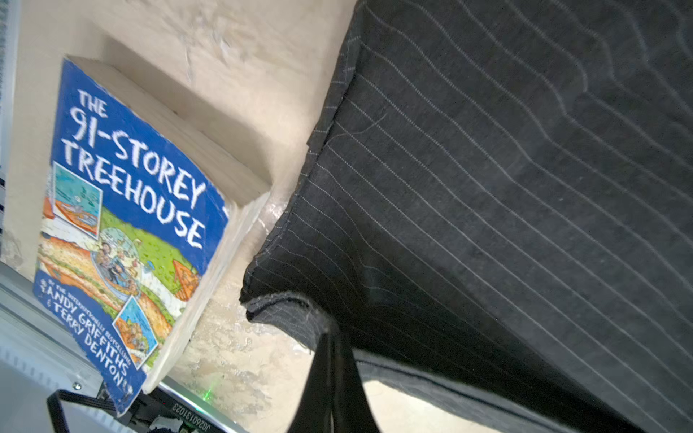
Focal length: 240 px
How big is the sideways gap from the hand to the book, and which way? Measured sideways from the fingers, the position of the book is 4.2 in to the left.
How far to the side of the end effector does the cloth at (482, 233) lie? The left-right offset of the cloth with respect to the end effector is 3.4 in to the right.
How much farther forward along the gripper's pointing direction is the book than the fingertips? The book lies ahead of the gripper tips, along the gripper axis, by 2.8 in.
how far forward must the claw go to be level with the cloth Depth-wise, along the approach, the cloth lies in front of the fingers by 2.2 in.
